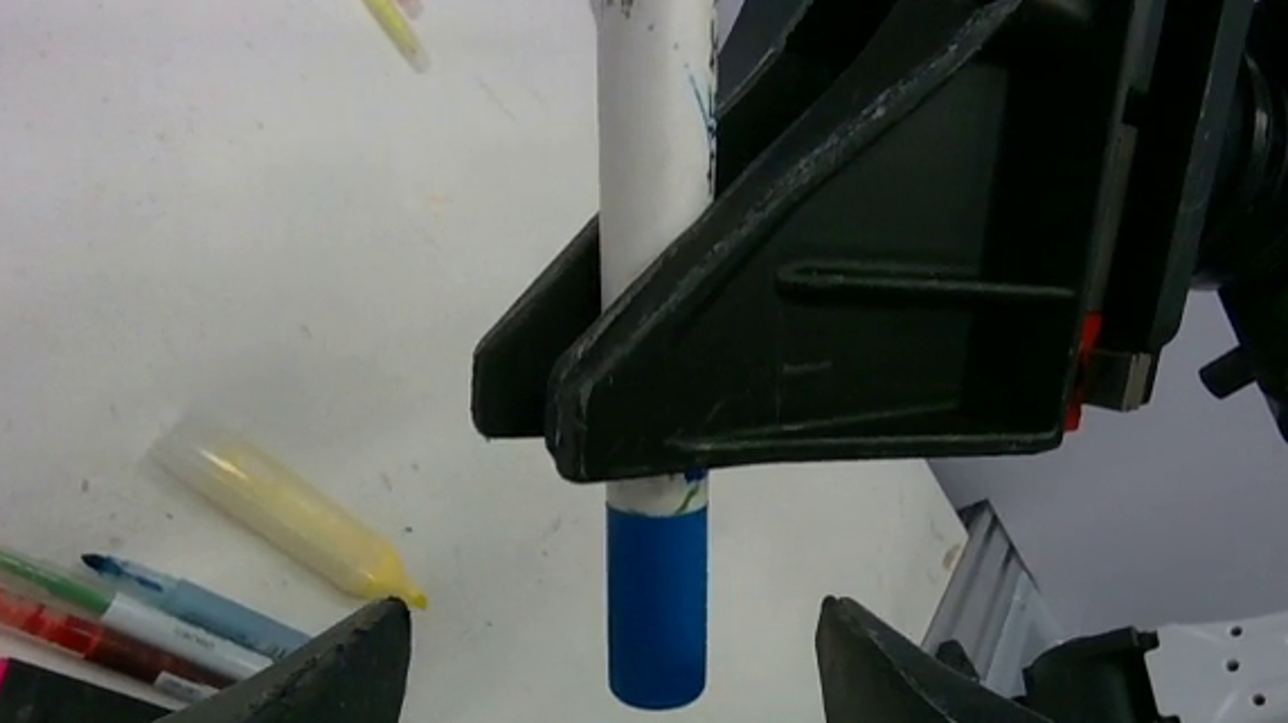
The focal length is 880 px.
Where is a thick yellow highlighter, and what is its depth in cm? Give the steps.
Position in the image: (221, 465)
Endpoints: (171, 430), (424, 606)
Size in pixels = sqrt((424 - 171)^2 + (606 - 430)^2) = 308 px
Physical size ≈ 10.1 cm
Depth = focal length * physical size / size in pixels = 880 * 10.1 / 308 = 28.9 cm
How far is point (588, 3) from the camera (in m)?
0.594
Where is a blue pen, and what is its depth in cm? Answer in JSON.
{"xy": [167, 593], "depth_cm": 25.6}
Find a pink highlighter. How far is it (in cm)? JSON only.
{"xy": [16, 717], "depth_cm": 21.1}
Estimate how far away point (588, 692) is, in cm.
36.6
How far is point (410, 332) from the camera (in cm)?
37.0
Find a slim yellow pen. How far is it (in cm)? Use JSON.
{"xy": [401, 25], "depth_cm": 43.8}
